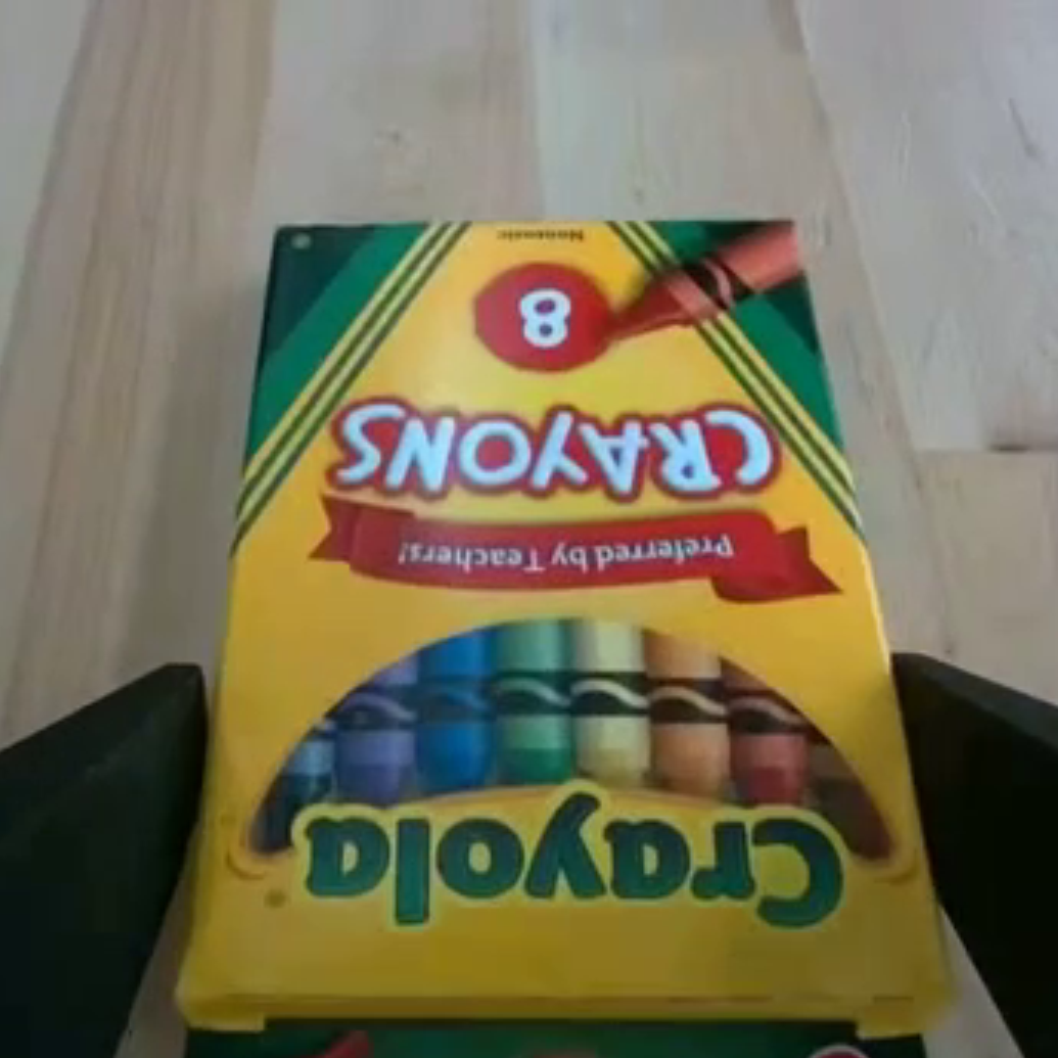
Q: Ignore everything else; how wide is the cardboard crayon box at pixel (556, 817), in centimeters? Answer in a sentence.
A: The cardboard crayon box at pixel (556, 817) is approximately 6.6 cm in width.
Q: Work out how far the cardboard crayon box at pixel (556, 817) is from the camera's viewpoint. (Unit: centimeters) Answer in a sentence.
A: In camera coordinates, the cardboard crayon box at pixel (556, 817) has a depth of 9.3 cm.
